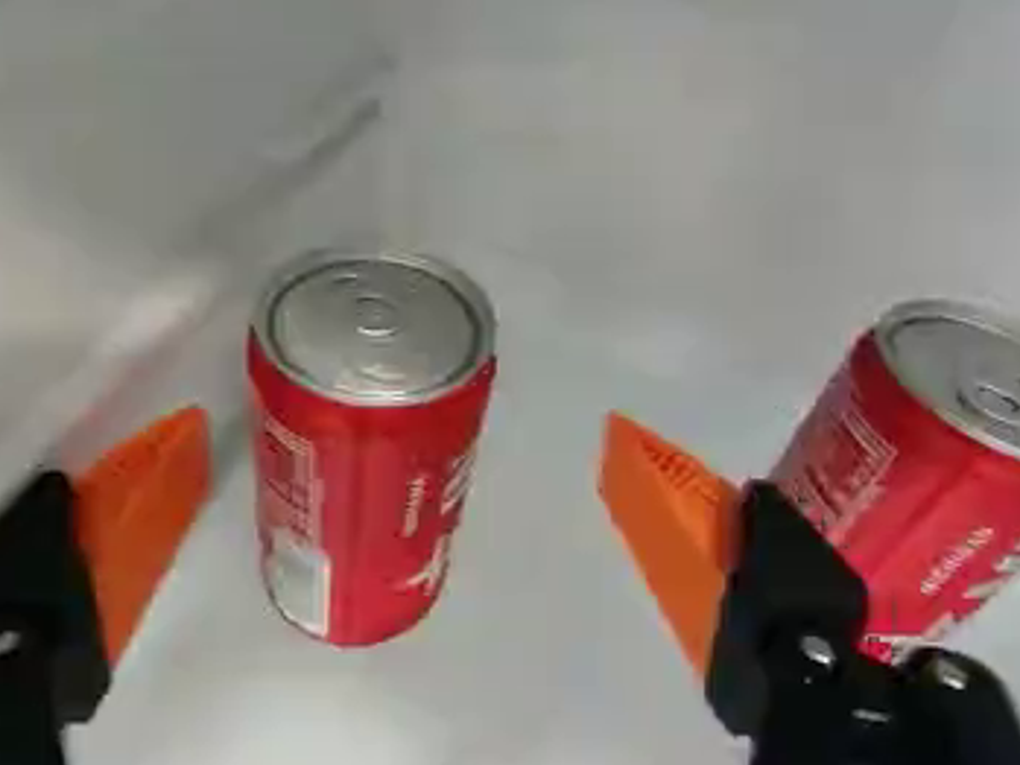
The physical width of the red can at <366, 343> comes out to 5.0 cm.
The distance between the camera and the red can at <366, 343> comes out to 14.8 cm.
